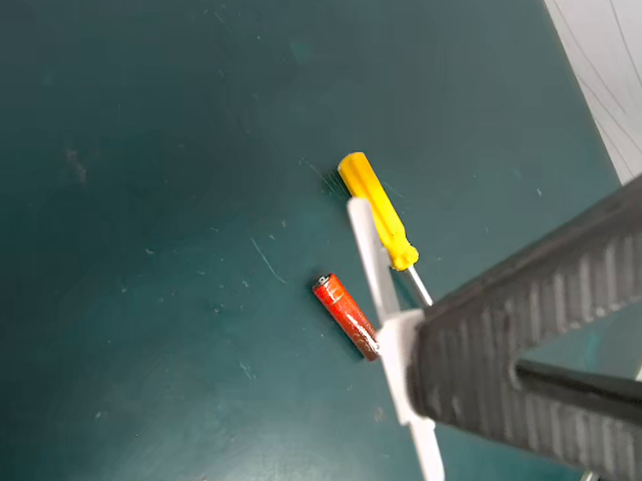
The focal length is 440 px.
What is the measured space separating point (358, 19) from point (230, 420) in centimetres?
24.2

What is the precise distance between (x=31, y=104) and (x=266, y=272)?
0.107 metres

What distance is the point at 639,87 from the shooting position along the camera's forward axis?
0.463 meters

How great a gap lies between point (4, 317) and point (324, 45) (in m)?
0.207

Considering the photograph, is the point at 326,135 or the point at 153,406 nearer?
the point at 153,406

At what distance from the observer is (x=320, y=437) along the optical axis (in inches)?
8.03

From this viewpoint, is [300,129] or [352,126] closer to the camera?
[300,129]

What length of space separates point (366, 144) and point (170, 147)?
4.53 inches

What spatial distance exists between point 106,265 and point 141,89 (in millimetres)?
75

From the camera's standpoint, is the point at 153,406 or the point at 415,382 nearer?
the point at 415,382

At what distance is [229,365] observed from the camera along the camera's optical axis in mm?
192

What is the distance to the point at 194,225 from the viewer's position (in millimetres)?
202

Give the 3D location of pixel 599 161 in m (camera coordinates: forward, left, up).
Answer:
(0.449, -0.299, 0.078)

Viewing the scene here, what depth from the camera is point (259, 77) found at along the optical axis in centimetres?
24.2

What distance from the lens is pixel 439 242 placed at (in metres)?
0.284

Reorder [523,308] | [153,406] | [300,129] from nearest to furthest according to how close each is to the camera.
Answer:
[523,308], [153,406], [300,129]

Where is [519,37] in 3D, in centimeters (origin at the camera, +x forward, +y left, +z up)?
(42.1, -19.2, 18.1)

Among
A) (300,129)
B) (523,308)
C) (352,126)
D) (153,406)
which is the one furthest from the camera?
(352,126)

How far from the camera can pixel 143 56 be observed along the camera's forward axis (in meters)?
0.212

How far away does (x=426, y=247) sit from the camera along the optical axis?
0.905 feet

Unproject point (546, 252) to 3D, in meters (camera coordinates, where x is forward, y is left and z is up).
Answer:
(0.065, -0.035, -0.002)

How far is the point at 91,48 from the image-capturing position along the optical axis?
0.201 metres

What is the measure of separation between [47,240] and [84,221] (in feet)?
0.045
